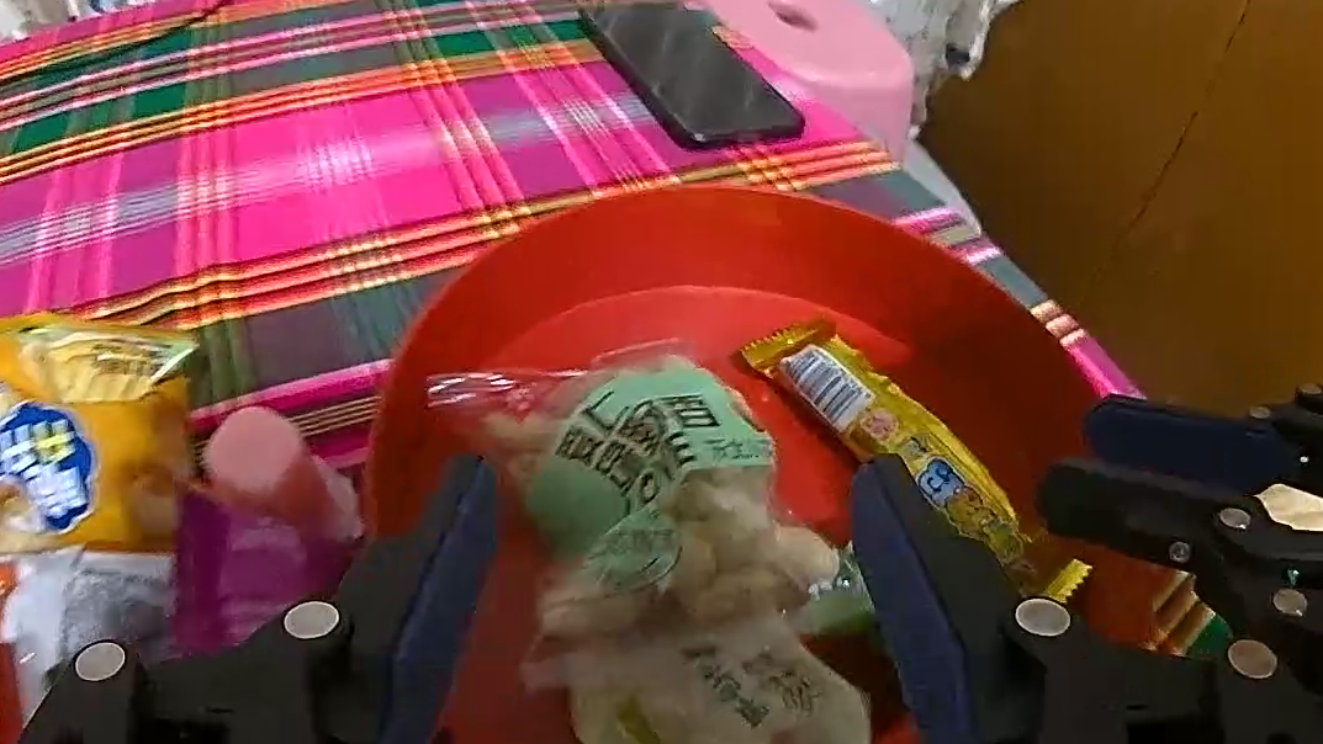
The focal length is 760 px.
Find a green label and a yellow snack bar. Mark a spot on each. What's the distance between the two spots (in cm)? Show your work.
Green label: at (643, 431), depth ~ 16.8 cm
Yellow snack bar: at (806, 360), depth ~ 24.3 cm
Offset in the image plane ~ 5.1 cm
Depth offset = 24.3 - 16.8 = 7.5 cm
Total distance = sqrt(offset in the image plane**2 + depth offset**2) = sqrt(5.1**2 + 7.5**2) = 9.1 cm
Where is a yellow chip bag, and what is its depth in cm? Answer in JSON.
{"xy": [73, 448], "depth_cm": 15.0}
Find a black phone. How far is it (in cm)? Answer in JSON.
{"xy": [670, 48], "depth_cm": 43.9}
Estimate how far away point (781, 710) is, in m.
0.156
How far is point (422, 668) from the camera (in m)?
0.076
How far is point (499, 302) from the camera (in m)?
0.229
